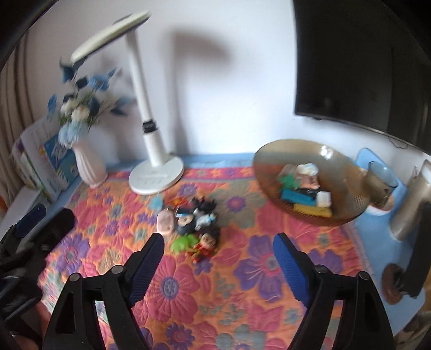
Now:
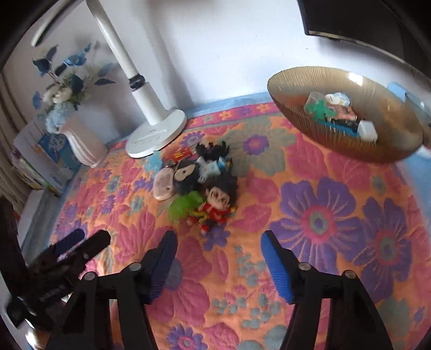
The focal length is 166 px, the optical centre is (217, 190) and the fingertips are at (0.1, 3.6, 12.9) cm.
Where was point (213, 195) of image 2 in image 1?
[205, 239]
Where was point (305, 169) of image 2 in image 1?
[269, 226]
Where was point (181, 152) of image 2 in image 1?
[179, 199]
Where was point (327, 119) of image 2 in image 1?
[294, 188]
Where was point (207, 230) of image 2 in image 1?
[198, 261]
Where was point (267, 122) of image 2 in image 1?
[247, 185]
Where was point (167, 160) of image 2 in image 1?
[167, 204]
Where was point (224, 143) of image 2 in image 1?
[213, 201]
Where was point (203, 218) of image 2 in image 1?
[196, 253]
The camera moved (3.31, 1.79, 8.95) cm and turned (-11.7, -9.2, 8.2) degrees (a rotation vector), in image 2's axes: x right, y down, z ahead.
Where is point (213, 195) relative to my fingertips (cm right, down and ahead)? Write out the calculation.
Same point in image 1: (205, 239)
Lens distortion: small
With the camera's turn undone = (205, 239) rotated by (11.7, 9.2, -8.2) degrees = (236, 203)
Disparity in x = 236 - 213 = 23 px
Pixels from centre = 236 - 217 = 19 px
Depth = (focal length * move right - pixels from centre * move ahead) / disparity = (166 * 3.31 - 19 * 8.95) / 23 = (549.46 - 170.05) / 23 = 379.41 / 23 = 16.5 cm
Right of the camera = (x - centre x) * depth / focal length = (213 - 217) * 16.5 / 166 = -0.4 cm
Down from the camera = (y - centre y) * depth / focal length = (195 - 190) * 16.5 / 166 = 0.5 cm
From the fingertips = (right, down, depth) - fingertips = (-0.4, 0.5, 16.5) - (0.1, 3.6, 12.9) = (-0.5, -3.1, 3.6) cm
Between the fingers? no
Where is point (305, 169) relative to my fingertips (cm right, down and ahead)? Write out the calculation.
Same point in image 1: (269, 226)
Lens distortion: too large to triangulate
Depth ~ 18.4 cm
Right of the camera ~ 10.9 cm
Down from the camera ~ -2.7 cm
From the fingertips = (right, down, depth) - fingertips = (10.9, -2.7, 18.4) - (0.1, 3.6, 12.9) = (10.8, -6.3, 5.5) cm
Between the fingers? no
